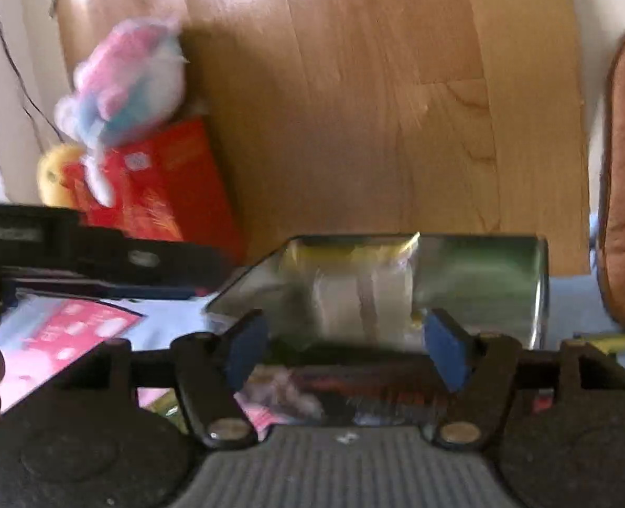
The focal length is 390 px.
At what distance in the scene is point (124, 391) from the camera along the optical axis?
0.067 metres

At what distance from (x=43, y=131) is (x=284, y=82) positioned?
1.931 feet

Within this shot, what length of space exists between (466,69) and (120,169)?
1.219ft

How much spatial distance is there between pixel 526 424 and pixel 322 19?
0.376 metres

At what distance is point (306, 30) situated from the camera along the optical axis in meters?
0.344

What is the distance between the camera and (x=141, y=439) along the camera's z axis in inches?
2.18

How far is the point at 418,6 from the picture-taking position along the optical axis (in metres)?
0.281

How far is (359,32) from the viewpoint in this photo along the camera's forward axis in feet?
1.052

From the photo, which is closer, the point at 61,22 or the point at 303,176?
the point at 303,176

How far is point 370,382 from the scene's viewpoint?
0.195m

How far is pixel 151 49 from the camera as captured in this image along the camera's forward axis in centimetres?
35.5

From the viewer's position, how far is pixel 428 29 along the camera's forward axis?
29.0 cm

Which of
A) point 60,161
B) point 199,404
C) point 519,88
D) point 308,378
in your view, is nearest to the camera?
point 199,404

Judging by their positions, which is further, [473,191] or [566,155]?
[473,191]

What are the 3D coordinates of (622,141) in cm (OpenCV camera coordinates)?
(27.2, -9.5, 25.6)

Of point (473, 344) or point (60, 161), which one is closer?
point (473, 344)

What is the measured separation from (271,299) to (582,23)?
342 millimetres

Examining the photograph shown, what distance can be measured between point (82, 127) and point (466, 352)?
437mm

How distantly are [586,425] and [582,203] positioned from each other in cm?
34.7

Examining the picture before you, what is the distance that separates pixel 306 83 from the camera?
14.81 inches

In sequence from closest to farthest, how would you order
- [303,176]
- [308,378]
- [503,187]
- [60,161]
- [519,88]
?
[308,378]
[519,88]
[503,187]
[303,176]
[60,161]

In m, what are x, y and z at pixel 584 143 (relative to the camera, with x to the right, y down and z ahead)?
(0.246, -0.097, 0.284)

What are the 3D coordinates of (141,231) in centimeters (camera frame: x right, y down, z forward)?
(-20.4, -2.4, 43.6)
